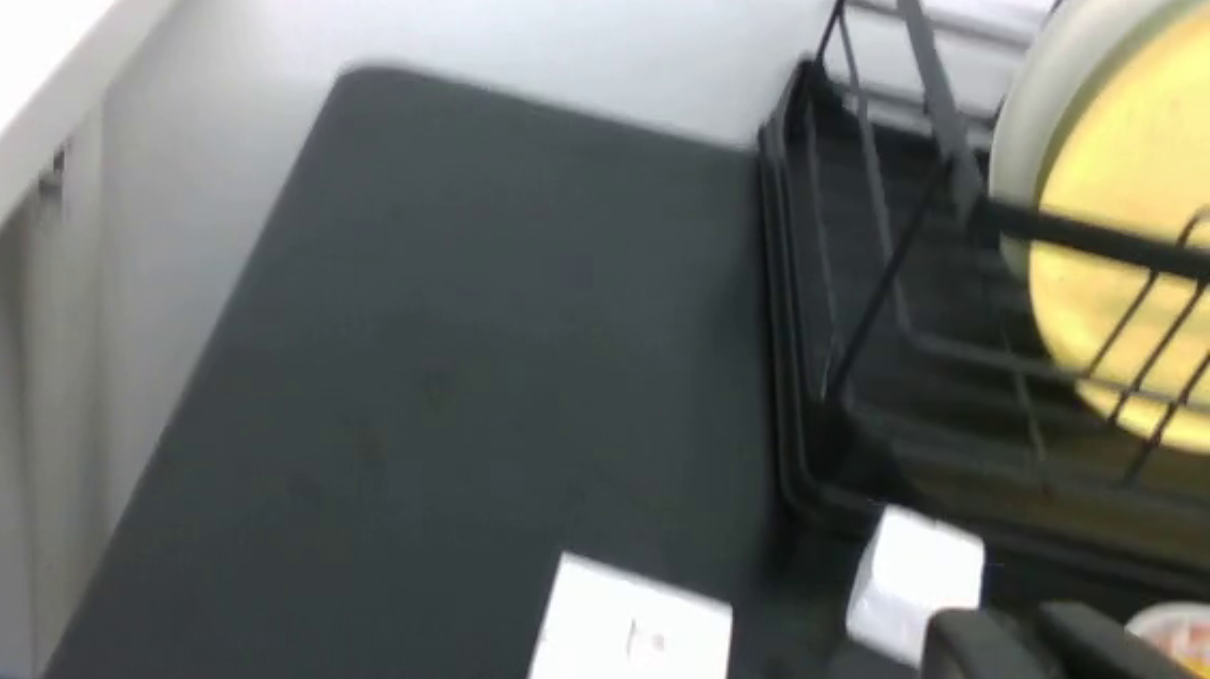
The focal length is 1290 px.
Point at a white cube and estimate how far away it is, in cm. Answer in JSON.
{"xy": [915, 583], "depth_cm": 41.5}
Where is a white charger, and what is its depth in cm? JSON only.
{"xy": [630, 671], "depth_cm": 35.5}
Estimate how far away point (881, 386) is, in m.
0.52
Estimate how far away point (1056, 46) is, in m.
0.52
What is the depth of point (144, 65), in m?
0.73
